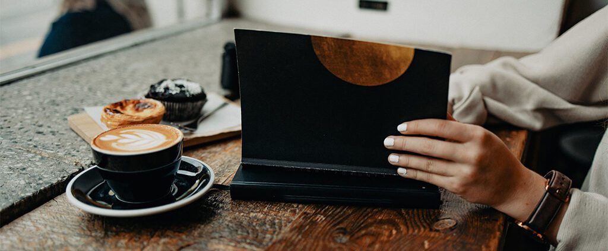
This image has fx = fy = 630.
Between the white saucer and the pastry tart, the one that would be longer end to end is the white saucer.
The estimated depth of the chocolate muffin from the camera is 82.1cm.
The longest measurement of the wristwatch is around 7.0cm.
